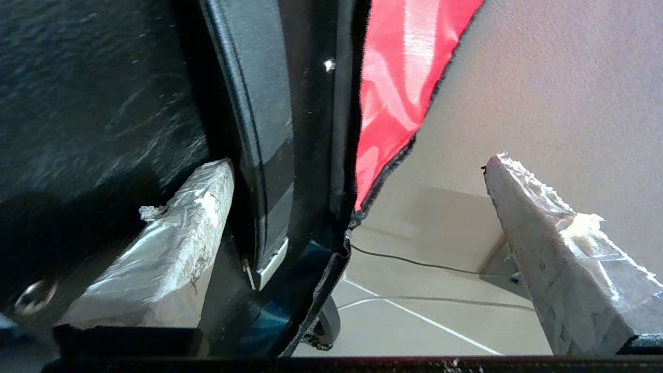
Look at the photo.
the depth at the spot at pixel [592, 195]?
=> ~15.4 in
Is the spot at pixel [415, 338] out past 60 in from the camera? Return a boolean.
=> False
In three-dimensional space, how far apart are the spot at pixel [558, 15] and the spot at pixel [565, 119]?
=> ~4.3 in
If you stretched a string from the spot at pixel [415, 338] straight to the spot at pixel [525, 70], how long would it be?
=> ~22.3 in
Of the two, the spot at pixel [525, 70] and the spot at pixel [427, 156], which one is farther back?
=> The spot at pixel [427, 156]
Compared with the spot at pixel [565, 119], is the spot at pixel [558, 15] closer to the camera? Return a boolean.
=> True
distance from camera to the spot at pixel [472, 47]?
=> ~13.8 in
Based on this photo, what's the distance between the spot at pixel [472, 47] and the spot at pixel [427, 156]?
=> ~6.0 in
